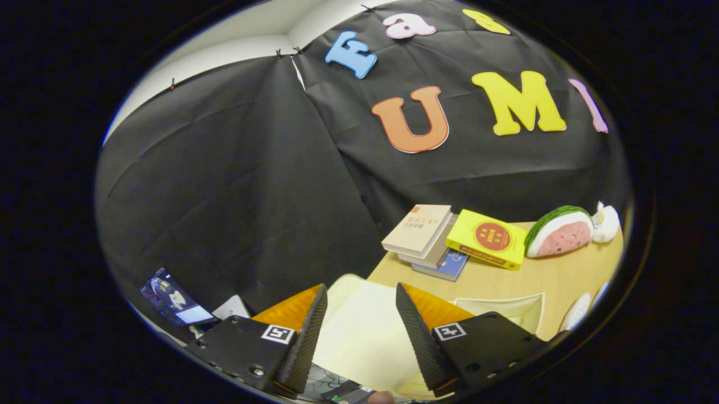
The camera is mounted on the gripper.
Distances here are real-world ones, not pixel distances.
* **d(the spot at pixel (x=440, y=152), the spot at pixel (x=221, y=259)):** 1.131 m.
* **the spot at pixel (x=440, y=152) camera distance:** 0.696 m.
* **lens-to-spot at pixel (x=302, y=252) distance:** 0.835 m.
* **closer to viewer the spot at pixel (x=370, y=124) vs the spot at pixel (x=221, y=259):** The spot at pixel (x=221, y=259).
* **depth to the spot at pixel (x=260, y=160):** 0.697 m.
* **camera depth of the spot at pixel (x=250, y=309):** 0.658 m.
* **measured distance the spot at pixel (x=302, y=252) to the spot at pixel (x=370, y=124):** 0.806 m.
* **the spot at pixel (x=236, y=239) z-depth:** 0.651 m.
